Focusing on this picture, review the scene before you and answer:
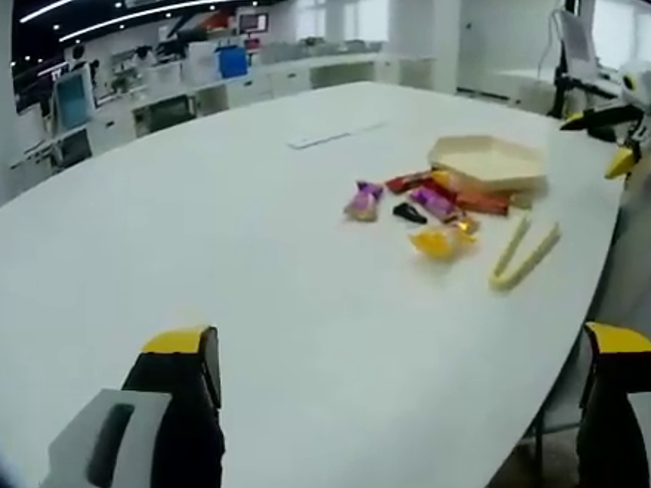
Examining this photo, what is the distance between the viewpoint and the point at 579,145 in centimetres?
55.0

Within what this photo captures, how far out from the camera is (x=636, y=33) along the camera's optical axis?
1765 millimetres

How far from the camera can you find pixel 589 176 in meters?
0.420

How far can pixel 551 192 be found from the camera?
39.4 centimetres

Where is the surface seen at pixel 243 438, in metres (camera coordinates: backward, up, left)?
(-0.191, -0.142, 0.067)

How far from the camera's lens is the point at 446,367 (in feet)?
0.714

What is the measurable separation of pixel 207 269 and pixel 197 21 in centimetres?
758.1

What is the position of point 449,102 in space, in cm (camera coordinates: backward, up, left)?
(-92.0, 47.7, -40.8)

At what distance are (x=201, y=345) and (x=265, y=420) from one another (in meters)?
0.148

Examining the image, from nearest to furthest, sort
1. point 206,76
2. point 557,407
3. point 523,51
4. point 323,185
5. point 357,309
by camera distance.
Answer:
point 557,407, point 357,309, point 323,185, point 206,76, point 523,51

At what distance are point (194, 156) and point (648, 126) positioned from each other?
0.872 metres

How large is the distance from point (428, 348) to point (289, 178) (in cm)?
37.6

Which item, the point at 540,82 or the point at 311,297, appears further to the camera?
the point at 540,82

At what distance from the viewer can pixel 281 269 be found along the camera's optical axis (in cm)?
33.8

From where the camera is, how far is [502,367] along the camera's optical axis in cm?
20.4

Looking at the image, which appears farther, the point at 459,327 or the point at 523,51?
the point at 523,51

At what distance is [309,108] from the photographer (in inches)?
37.11

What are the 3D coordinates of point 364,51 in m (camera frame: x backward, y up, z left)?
(-4.240, 3.021, -0.502)

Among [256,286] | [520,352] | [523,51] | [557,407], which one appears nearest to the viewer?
[557,407]

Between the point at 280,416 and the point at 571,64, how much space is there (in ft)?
3.874

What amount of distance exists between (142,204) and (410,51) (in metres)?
4.769

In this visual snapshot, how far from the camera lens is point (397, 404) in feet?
0.660

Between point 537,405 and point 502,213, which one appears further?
point 502,213
